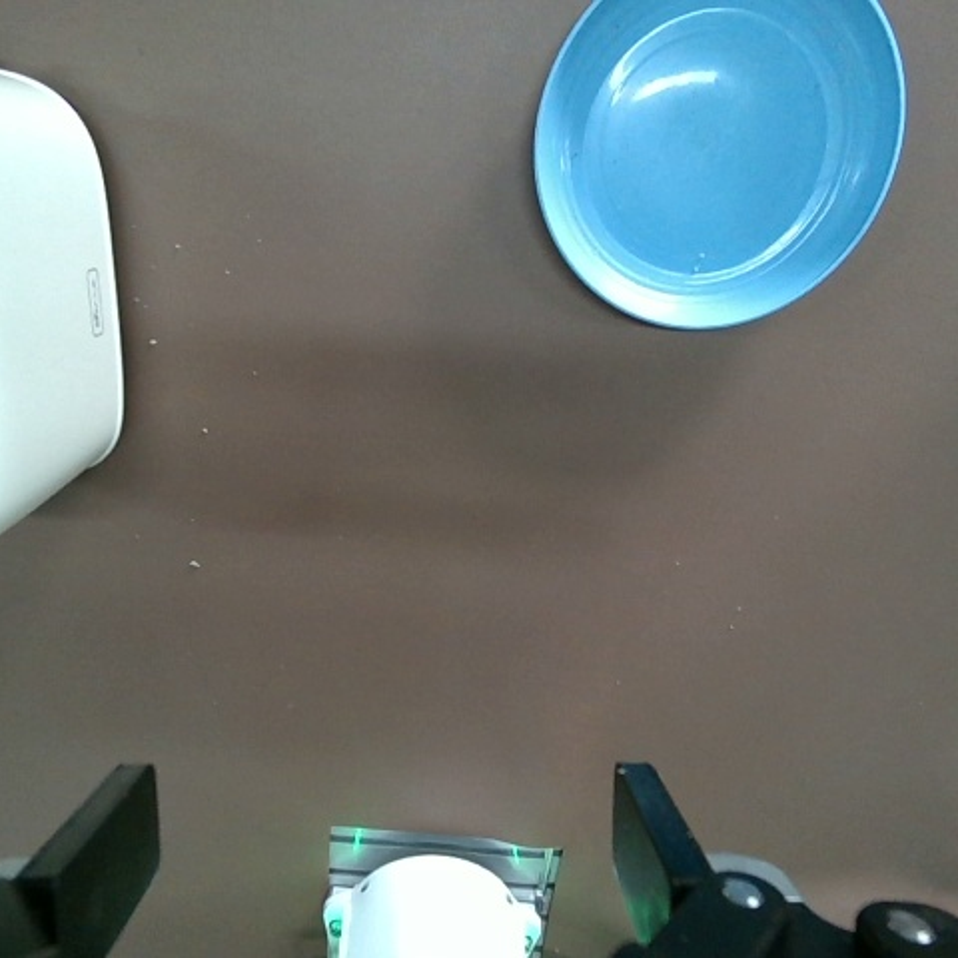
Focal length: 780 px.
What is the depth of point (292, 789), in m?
0.629
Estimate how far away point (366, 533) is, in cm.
53.9
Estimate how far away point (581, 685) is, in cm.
58.5
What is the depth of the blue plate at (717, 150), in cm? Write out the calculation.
True size ~ 19.6 cm
Opposite edges: (535, 164), (895, 164)
Size in pixels = 895 - 535 = 360 px
Distance from the camera = focal length * true size / size in pixels = 780 * 19.6 / 360 = 42.5 cm
